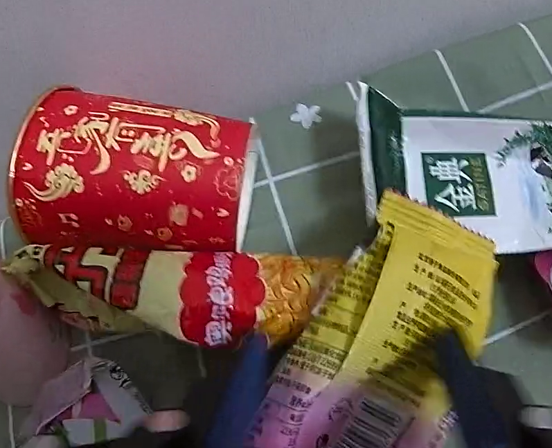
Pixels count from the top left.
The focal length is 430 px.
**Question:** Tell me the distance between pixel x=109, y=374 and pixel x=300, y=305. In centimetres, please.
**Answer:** 7 centimetres.

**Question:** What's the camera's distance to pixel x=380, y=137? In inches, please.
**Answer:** 6 inches.

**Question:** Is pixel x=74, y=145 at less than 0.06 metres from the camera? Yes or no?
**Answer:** No.

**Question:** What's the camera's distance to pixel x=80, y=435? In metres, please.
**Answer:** 0.12 metres.

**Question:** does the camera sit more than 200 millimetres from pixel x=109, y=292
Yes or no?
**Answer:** No.

